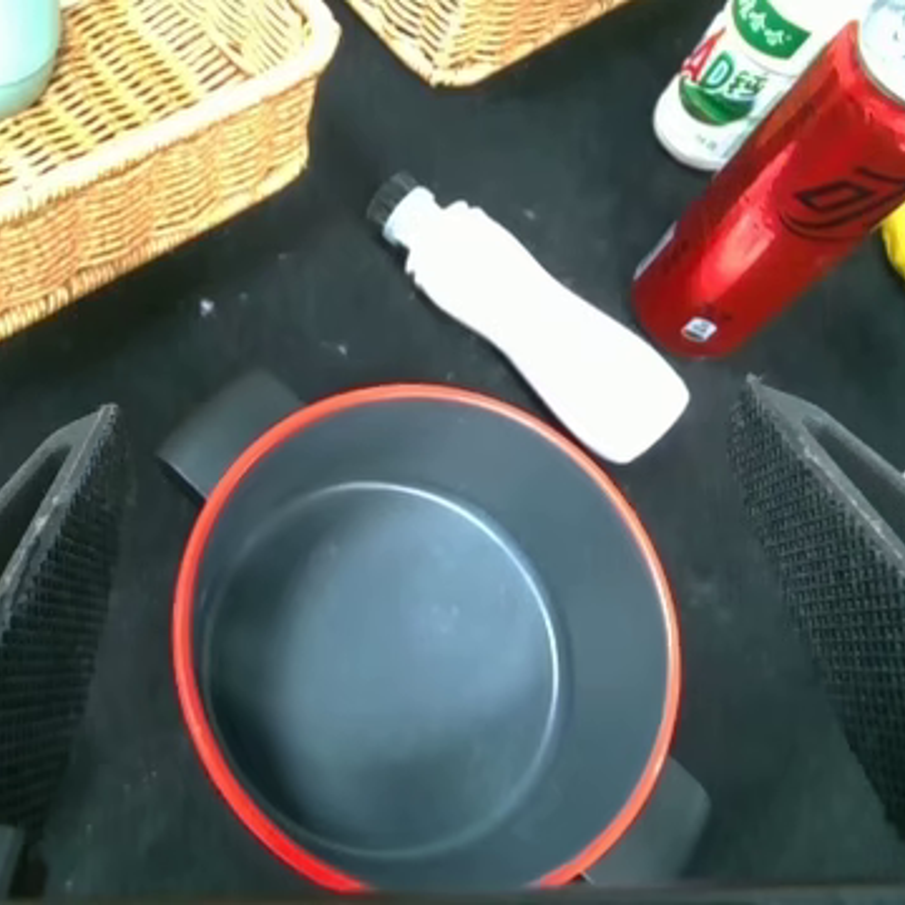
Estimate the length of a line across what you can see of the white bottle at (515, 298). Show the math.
Physical size ~ 14.9 cm
Opposite edges: (391, 181), (661, 436)
Apparent size = sqrt((661 - 391)**2 + (436 - 181)**2) = 371 px
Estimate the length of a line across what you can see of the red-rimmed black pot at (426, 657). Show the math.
Physical size ~ 14.5 cm
Opposite edges: (173, 644), (672, 614)
Apparent size = sqrt((672 - 173)**2 + (644 - 614)**2) = 500 px
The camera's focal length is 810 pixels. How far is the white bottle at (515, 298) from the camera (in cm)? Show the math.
Depth = focal length * physical size / apparent size = 810 * 14.9 / 371 = 32.5 cm
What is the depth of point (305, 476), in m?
0.290
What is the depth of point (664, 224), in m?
0.397
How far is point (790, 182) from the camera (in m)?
0.276
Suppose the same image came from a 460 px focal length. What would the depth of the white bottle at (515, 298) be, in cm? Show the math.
Depth = focal length * physical size / apparent size = 460 * 14.9 / 371 = 18.5 cm
